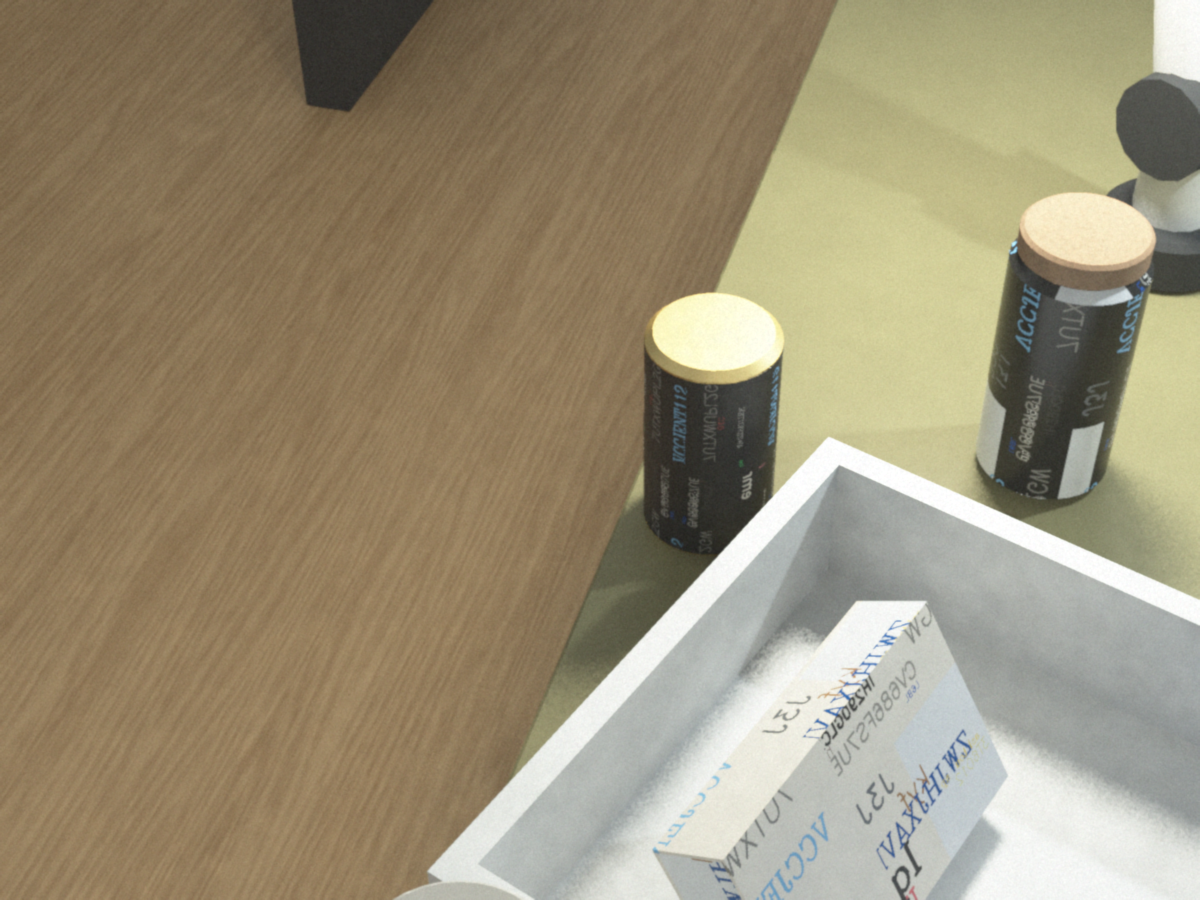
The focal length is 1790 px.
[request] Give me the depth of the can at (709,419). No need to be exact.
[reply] 33in
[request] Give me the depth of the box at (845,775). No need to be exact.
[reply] 28in
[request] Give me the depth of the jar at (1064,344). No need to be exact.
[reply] 34in
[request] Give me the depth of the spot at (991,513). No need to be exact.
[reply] 32in
